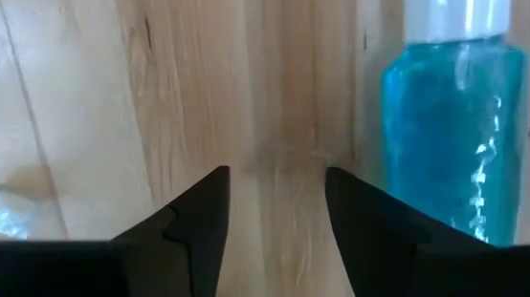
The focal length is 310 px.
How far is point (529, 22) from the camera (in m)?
0.087
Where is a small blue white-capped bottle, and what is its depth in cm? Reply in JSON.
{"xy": [459, 116], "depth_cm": 8.6}
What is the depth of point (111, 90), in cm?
11.4
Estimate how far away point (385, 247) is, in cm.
6.7
